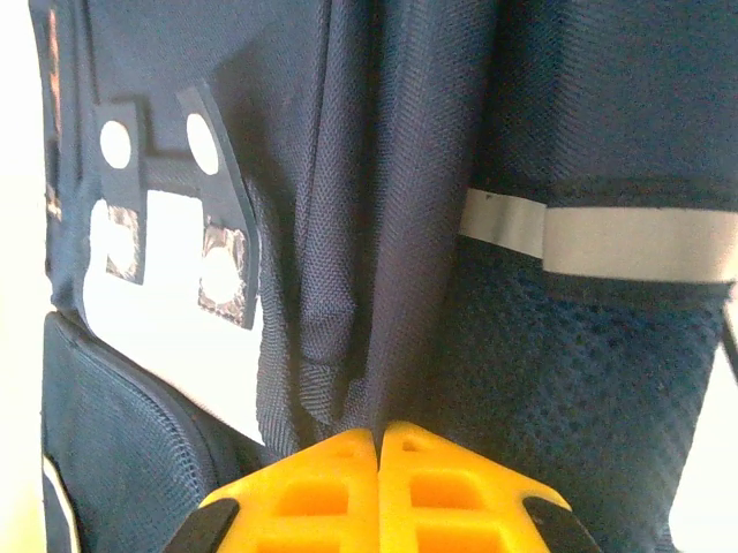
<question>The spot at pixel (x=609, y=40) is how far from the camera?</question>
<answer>about 6.7 centimeters</answer>
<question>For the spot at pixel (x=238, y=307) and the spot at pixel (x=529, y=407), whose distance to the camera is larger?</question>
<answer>the spot at pixel (x=238, y=307)</answer>
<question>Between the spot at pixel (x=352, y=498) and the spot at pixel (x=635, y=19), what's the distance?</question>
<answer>about 8.0 centimeters</answer>
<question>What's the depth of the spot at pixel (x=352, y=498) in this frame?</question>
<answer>about 6.5 centimeters</answer>
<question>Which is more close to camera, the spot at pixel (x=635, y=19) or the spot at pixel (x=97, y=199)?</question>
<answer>the spot at pixel (x=635, y=19)</answer>
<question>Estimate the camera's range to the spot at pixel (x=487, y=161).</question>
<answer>about 8.5 centimeters</answer>
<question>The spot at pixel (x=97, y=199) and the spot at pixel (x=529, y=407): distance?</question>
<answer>about 15.7 centimeters</answer>
